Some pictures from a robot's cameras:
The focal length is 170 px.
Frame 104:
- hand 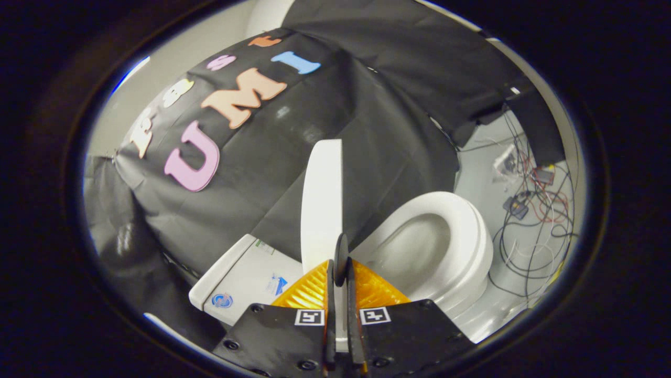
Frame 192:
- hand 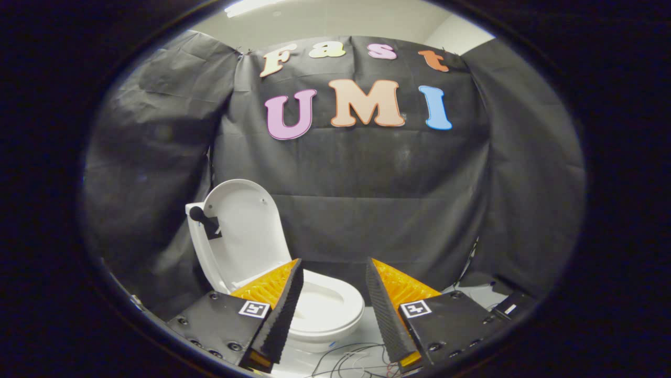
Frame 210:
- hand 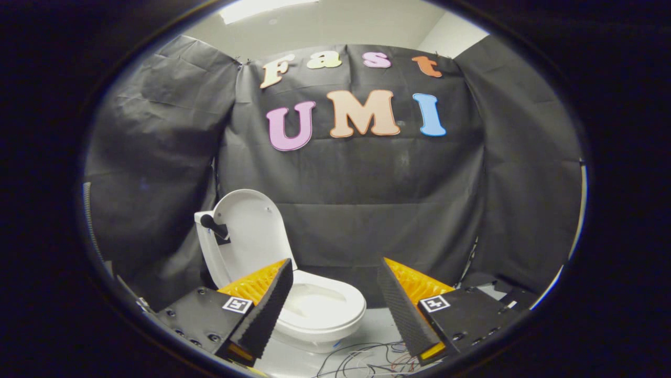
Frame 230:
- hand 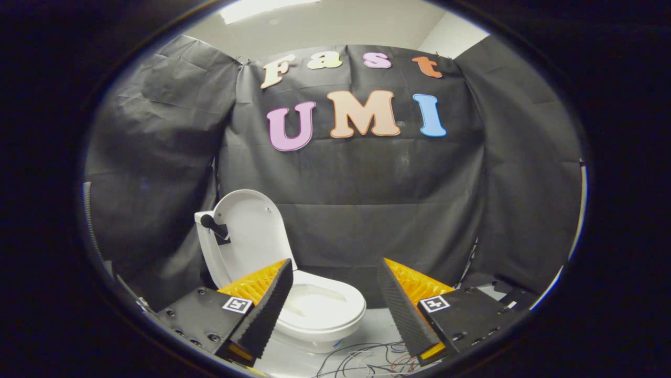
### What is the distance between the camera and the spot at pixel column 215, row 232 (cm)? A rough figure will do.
42 cm

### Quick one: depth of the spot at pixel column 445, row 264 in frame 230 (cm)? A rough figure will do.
73 cm

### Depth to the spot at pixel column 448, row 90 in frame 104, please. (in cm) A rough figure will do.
62 cm

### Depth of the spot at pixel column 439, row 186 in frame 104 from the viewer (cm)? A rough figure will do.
80 cm

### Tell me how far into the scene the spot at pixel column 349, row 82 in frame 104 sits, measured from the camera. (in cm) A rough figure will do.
69 cm

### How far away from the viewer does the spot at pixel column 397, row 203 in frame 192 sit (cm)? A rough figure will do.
73 cm

